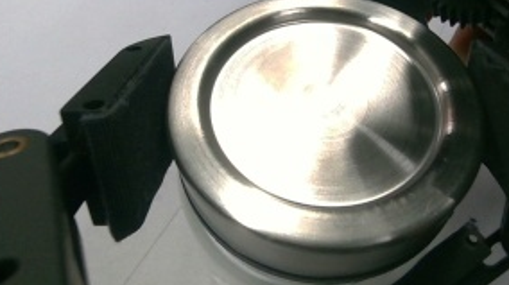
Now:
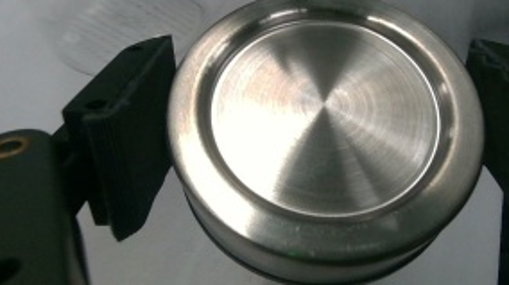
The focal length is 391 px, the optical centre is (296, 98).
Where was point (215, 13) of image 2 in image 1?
hidden
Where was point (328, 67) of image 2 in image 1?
moved
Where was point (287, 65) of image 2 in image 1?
moved
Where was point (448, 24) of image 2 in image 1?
hidden
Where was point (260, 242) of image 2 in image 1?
moved
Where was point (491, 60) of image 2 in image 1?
on the gripper
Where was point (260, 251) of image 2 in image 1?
on the gripper
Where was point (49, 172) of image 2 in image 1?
on the gripper
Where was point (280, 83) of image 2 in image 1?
moved
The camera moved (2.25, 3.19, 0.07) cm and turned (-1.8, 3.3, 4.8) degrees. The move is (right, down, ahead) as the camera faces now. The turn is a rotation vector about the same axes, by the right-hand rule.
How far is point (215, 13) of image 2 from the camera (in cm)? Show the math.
Same point in image 1: hidden, so can't triangulate
Depth: about 27.7 cm
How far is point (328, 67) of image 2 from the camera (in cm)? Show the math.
Same point in image 1: it moved, so can't triangulate
Depth: about 9.2 cm
